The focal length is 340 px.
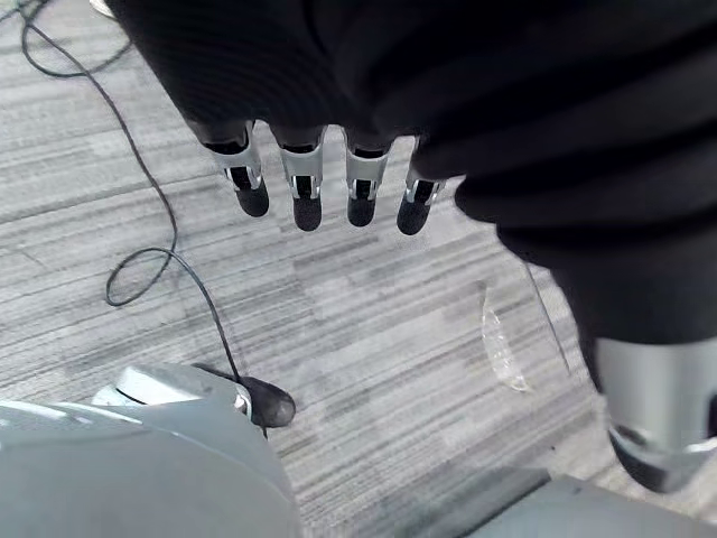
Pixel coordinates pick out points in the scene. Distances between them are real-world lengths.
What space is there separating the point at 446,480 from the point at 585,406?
0.344m

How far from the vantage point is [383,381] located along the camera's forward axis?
0.606 metres

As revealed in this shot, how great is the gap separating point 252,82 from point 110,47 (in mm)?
715

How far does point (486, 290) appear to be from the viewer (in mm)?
691

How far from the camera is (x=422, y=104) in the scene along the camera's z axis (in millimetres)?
60

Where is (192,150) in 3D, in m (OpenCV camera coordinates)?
(-0.296, -0.218, 0.574)

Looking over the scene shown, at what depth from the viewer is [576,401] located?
70.7 centimetres

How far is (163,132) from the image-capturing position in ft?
1.854

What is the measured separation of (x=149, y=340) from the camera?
0.515m

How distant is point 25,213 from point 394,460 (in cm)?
69.2

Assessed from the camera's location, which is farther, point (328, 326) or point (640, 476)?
point (328, 326)

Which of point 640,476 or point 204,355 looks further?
point 204,355

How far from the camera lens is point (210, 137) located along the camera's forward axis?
102mm

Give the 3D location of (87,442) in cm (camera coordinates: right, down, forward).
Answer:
(-10.1, 5.9, 12.2)

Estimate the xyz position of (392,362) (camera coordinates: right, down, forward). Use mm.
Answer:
(46, 150, 616)

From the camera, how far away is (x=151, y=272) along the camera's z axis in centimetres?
52.8

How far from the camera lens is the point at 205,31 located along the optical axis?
0.208 feet

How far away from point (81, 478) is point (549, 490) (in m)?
0.745

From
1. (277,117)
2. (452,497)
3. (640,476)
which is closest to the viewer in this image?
(277,117)

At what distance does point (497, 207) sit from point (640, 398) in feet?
0.216

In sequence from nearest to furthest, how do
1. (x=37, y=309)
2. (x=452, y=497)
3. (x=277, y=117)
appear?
(x=277, y=117), (x=37, y=309), (x=452, y=497)

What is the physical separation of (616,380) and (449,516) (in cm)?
64.8

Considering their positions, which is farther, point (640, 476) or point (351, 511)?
point (351, 511)
